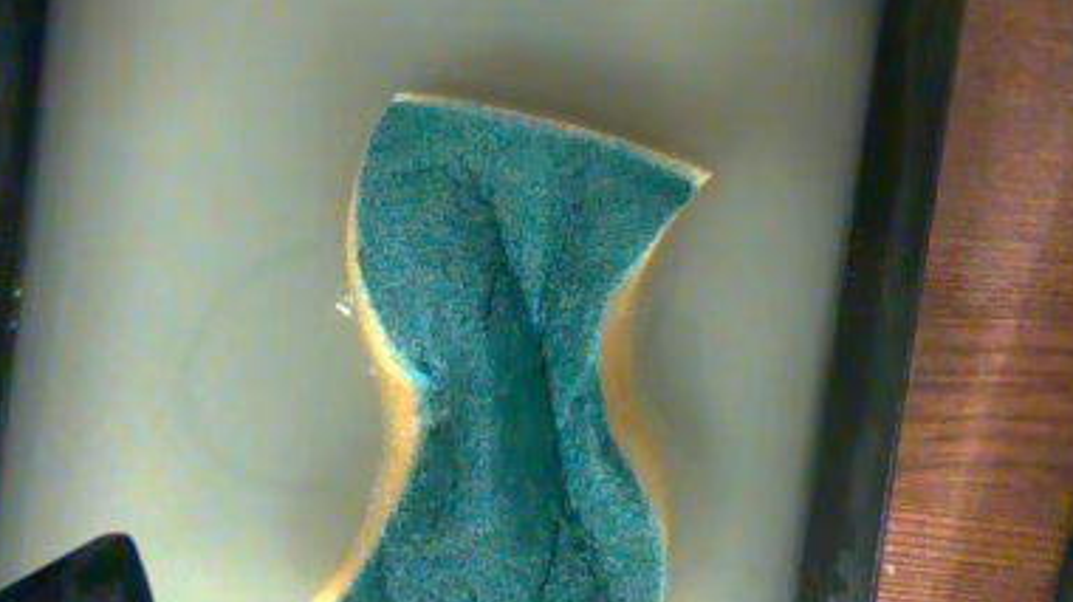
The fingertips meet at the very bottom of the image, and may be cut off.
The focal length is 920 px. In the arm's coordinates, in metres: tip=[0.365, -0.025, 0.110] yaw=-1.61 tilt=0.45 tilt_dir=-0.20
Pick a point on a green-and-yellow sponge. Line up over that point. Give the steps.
Green-and-yellow sponge: at (509, 397)
Where the gripper would land: (569, 425)
Offset right in the picture ≈ -0.011 m
Offset up in the picture ≈ 0.006 m
Picture right, in the arm's axes = (cos(yaw), sin(yaw)) = (cos(-1.61), sin(-1.61)) = (-0.039, -0.999)
Picture up, in the arm's axes = (-sin(yaw), cos(yaw)) = (0.999, -0.039)
Move = offset right × picture right + offset up × picture up = -0.011 × (-0.039, -0.999) + 0.006 × (0.999, -0.039) = (0.006, 0.011) m
New position = tip + move = (0.365, -0.025) + (0.006, 0.011) = (0.371, -0.014) m
Distance to move = √(0.006² + 0.011²) = 0.013 m
Lined up before moving (within 0.02 m)? 0.013 < 0.02, so yes
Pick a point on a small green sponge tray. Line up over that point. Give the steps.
Small green sponge tray: at (156, 83)
Where the gripper would land: (569, 425)
Offset right in the picture ≈ -0.090 m
Offset up in the picture ≈ 0.070 m
Picture right, in the arm's axes = (cos(yaw), sin(yaw)) = (cos(-1.61), sin(-1.61)) = (-0.039, -0.999)
Picture up, in the arm's axes = (-sin(yaw), cos(yaw)) = (0.999, -0.039)
Move = offset right × picture right + offset up × picture up = -0.090 × (-0.039, -0.999) + 0.070 × (0.999, -0.039) = (0.073, 0.087) m
New position = tip + move = (0.365, -0.025) + (0.073, 0.087) = (0.438, 0.062) m
Distance to move = √(0.073² + 0.087²) = 0.114 m
Lined up before moving (within 0.02 m)? 0.114 ≥ 0.02, so no
